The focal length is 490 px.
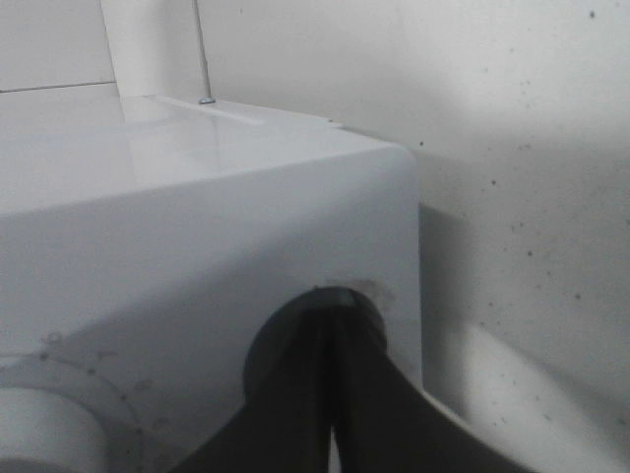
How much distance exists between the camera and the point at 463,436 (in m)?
0.068

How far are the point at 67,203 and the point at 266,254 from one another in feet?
0.120

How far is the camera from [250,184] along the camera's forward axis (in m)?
0.095

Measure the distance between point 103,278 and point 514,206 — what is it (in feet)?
0.281

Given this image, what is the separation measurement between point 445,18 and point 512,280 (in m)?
0.065

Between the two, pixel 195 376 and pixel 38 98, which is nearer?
pixel 195 376

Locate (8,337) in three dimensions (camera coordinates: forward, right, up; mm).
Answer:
(81, -50, -19)

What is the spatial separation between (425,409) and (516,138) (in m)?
0.062

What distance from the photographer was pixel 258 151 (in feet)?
0.381

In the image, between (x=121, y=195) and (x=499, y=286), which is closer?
(x=121, y=195)

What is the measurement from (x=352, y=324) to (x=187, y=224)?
0.128ft

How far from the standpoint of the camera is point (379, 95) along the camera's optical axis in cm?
15.2

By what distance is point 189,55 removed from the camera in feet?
1.161

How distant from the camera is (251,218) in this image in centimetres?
9.6

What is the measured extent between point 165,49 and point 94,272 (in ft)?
1.256

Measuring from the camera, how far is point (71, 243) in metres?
0.083

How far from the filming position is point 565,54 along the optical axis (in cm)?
9.4

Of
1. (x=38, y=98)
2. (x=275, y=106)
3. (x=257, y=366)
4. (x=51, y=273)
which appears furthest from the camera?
(x=38, y=98)

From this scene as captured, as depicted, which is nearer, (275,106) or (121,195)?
(121,195)

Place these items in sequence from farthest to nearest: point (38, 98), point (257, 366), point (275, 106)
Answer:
1. point (38, 98)
2. point (275, 106)
3. point (257, 366)

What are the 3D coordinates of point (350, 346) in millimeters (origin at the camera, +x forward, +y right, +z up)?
(93, 7, -24)

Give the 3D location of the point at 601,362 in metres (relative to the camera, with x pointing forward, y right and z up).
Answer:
(0.096, 0.055, -0.028)

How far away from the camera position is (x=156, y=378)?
0.093 metres
